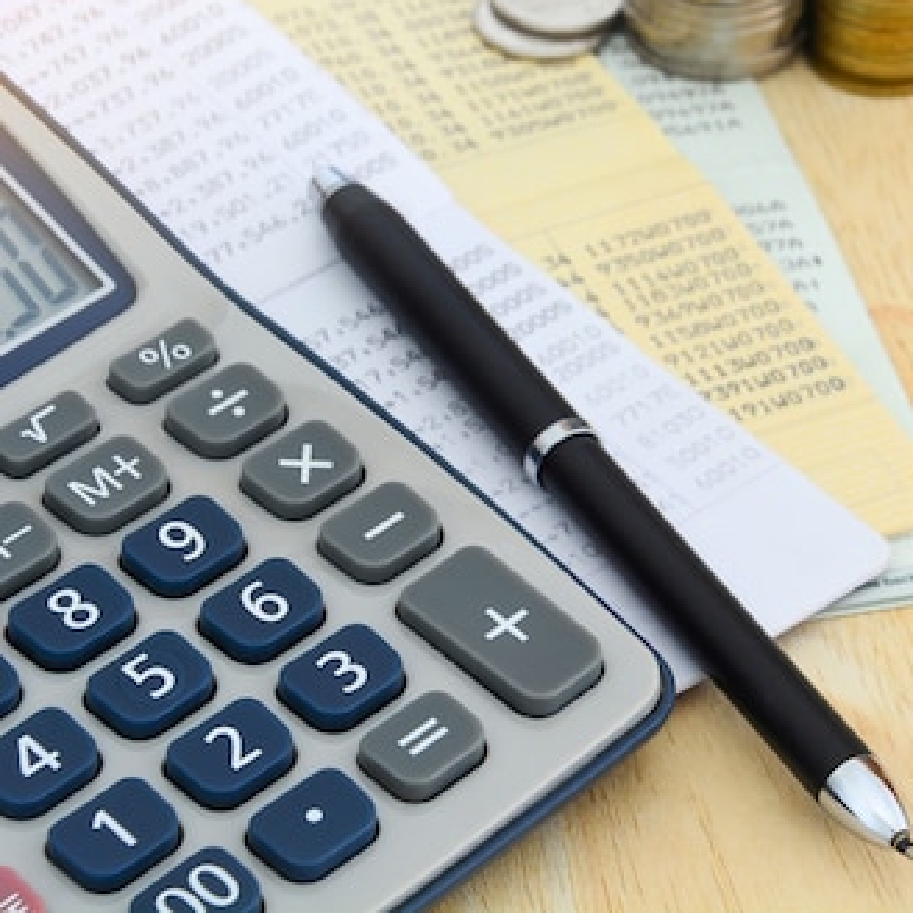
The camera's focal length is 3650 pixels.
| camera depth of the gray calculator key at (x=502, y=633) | 496 millimeters |
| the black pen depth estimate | 521 millimeters |
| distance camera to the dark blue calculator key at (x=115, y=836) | 472 millimeters |
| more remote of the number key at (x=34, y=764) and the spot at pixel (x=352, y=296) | The spot at pixel (x=352, y=296) |
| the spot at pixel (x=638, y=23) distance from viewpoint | 616 millimeters |
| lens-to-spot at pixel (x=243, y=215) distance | 576 millimeters |
